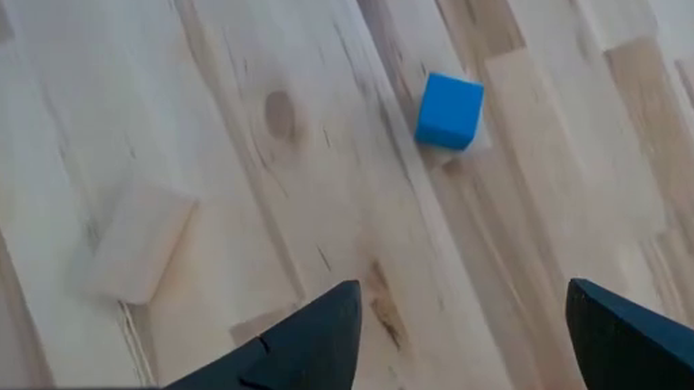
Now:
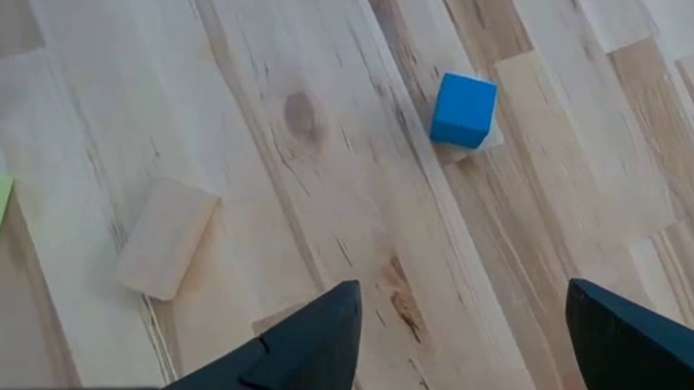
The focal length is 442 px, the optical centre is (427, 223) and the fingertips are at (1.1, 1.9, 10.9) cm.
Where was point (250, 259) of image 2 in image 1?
[227, 263]
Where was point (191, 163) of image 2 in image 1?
[168, 164]
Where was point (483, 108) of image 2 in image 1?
[470, 111]
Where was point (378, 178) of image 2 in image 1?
[360, 180]
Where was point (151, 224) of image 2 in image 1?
[124, 227]
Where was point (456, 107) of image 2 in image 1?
[441, 109]
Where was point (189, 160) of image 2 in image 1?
[165, 161]
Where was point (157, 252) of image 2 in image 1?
[131, 256]
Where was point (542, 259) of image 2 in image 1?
[527, 265]
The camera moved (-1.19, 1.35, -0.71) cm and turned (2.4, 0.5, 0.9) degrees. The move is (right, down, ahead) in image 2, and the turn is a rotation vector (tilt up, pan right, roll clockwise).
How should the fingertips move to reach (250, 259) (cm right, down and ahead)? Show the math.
Same point in image 1: (227, 263)
Lens distortion: small
Without the rotation = (227, 263) rotated by (-2.4, -0.5, -0.9) degrees = (222, 285)
Disparity in x = 222 - 250 = -28 px
Pixels from centre = 222 - 427 = -205 px
Depth = (focal length * move right - pixels from centre * move ahead) / disparity = (442 * (-1.19) - (-205) * (-0.71)) / (-28) = (-525.98 - 145.55) / (-28) = -671.53 / (-28) = 24.0 cm
Right of the camera = (x - centre x) * depth / focal length = (250 - 427) * 24.0 / 442 = -9.6 cm
Down from the camera = (y - centre y) * depth / focal length = (259 - 223) * 24.0 / 442 = 2.0 cm
Offset = (right, down, depth) - fingertips = (-9.6, 2.0, 24.0) - (1.1, 1.9, 10.9) = (-10.7, 0.1, 13.1) cm
If I closed now, would that point be between the fingertips? no
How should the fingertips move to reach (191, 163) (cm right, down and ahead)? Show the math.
Same point in image 1: (168, 164)
Lens distortion: small
Without the rotation = (168, 164) rotated by (-2.4, -0.5, -0.9) degrees = (163, 187)
Disparity in x = 163 - 191 = -28 px
Pixels from centre = 163 - 427 = -264 px
Depth = (focal length * move right - pixels from centre * move ahead) / disparity = (442 * (-1.19) - (-264) * (-0.71)) / (-28) = (-525.98 - 187.44) / (-28) = -713.42 / (-28) = 25.5 cm
Right of the camera: about -13.8 cm
Down from the camera: about -3.5 cm
Offset = (right, down, depth) - fingertips = (-13.8, -3.5, 25.5) - (1.1, 1.9, 10.9) = (-14.9, -5.4, 14.6) cm
If I closed now, would that point be between the fingertips? no
